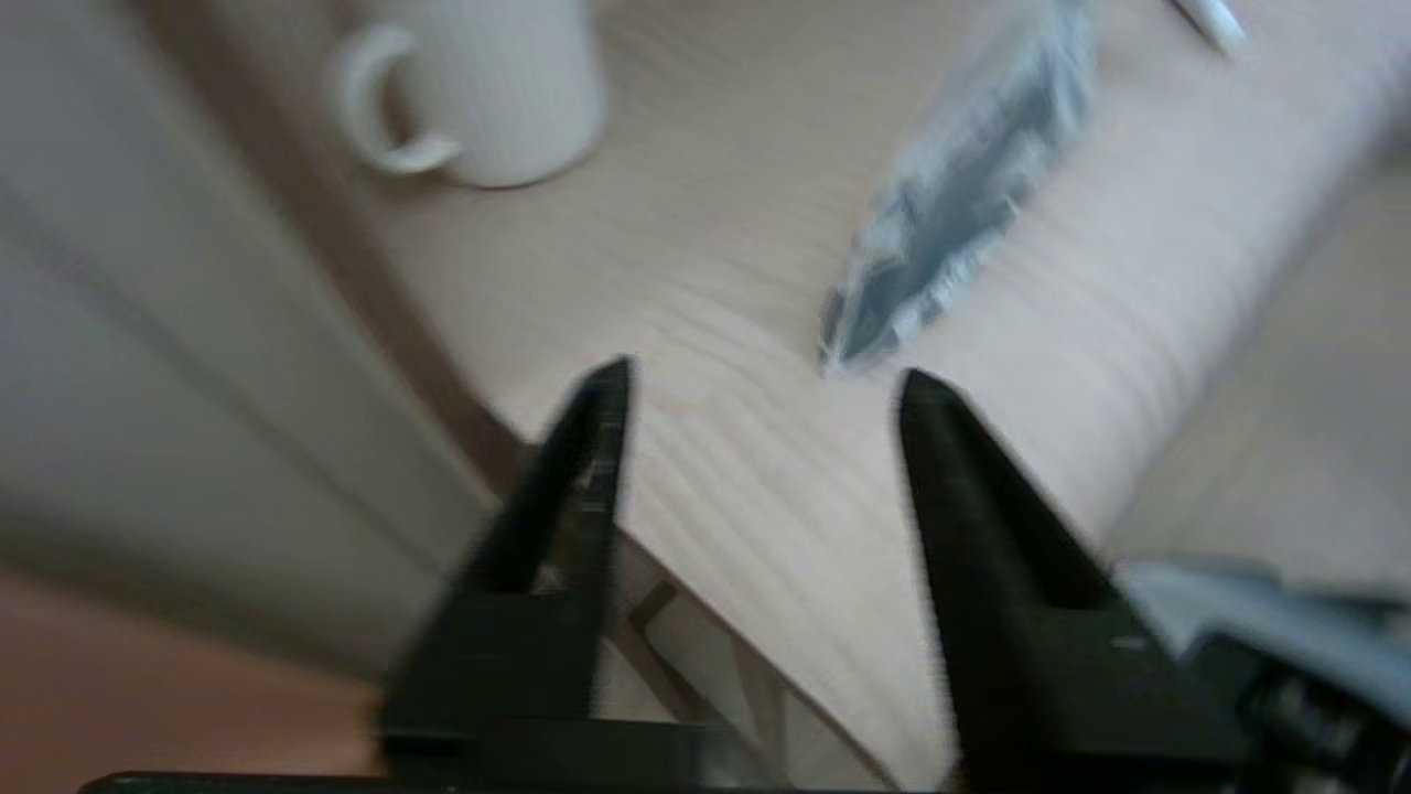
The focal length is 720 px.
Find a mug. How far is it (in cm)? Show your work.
Location: (497, 56)
Endpoints: (334, 93), (605, 93)
Apparent size = 605 - 334 = 271 px
Actual size ≈ 11.6 cm
Distance = focal length × actual size / apparent size = 720 × 11.6 / 271 = 30.8 cm
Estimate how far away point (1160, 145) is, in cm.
30.7
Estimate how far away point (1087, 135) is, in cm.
31.5
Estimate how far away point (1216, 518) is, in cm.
100.6
